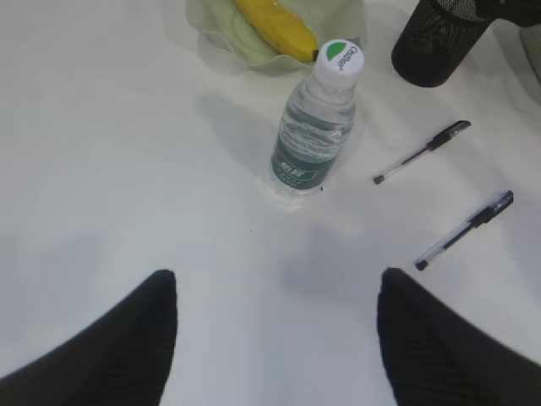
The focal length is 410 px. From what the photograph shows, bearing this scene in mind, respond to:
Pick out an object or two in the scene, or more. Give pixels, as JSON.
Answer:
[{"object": "water bottle", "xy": [314, 128]}]

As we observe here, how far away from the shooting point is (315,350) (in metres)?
0.368

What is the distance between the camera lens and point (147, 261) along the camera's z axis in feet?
1.244

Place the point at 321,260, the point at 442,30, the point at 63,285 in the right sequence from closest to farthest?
the point at 63,285 → the point at 321,260 → the point at 442,30

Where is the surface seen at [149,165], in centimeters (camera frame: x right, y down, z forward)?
(-12.2, -2.4, 41.9)

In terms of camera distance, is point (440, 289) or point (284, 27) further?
point (284, 27)

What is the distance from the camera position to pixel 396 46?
1.721 feet

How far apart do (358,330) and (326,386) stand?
56mm

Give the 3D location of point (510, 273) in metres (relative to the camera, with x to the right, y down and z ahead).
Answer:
(0.244, 0.086, 0.429)

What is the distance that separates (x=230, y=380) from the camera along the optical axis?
349 millimetres

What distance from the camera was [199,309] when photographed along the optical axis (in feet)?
1.207

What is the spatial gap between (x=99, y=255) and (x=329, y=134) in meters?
0.230

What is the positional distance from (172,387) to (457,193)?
0.346 metres

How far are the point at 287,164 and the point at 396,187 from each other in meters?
0.146

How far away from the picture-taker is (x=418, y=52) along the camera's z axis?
1.595ft

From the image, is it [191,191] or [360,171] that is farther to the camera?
[360,171]

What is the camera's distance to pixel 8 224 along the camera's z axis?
1.229ft

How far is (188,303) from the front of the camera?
36.9cm
